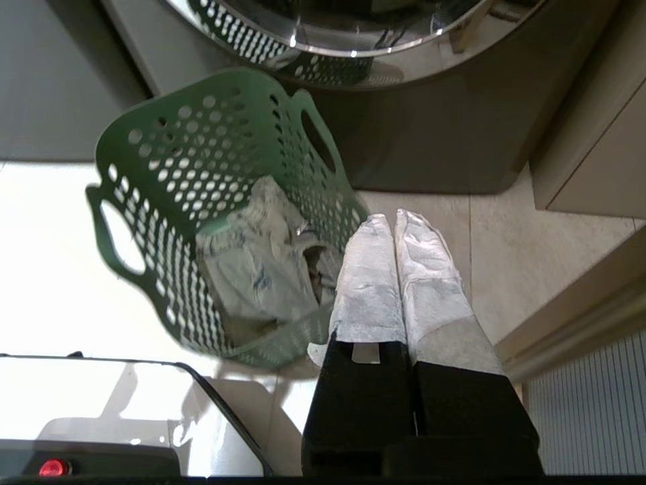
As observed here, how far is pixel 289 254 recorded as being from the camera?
0.772 metres

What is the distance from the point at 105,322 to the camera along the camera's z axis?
82.8cm

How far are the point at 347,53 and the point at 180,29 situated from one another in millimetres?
230

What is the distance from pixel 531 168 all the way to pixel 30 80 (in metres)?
0.930

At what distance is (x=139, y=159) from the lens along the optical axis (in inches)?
27.32

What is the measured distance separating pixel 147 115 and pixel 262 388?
47.2 cm

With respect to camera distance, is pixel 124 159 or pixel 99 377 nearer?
pixel 99 377

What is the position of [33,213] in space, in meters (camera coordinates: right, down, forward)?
(-0.587, -0.060, 0.934)

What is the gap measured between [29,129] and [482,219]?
900 millimetres

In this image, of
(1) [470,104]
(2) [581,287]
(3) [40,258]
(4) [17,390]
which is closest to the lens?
(2) [581,287]

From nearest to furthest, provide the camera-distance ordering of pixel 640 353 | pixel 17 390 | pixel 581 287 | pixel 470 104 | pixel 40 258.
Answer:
pixel 640 353 → pixel 581 287 → pixel 17 390 → pixel 470 104 → pixel 40 258

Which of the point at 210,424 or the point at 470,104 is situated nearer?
the point at 210,424

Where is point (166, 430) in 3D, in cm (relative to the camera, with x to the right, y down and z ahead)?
(-17.4, 21.0, 50.1)

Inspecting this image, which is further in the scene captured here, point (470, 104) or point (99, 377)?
point (470, 104)

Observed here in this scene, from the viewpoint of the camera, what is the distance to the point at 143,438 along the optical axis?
499 millimetres

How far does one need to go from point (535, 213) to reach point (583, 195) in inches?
4.32

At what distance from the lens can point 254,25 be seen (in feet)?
1.790

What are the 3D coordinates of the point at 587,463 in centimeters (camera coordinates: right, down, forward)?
(26.9, 22.5, 42.0)

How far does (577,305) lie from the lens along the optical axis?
1.422 ft

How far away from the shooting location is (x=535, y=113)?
64.2 cm

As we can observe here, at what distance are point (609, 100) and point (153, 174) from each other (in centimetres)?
70.5

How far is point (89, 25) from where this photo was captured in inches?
26.67

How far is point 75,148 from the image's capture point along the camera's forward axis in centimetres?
91.9
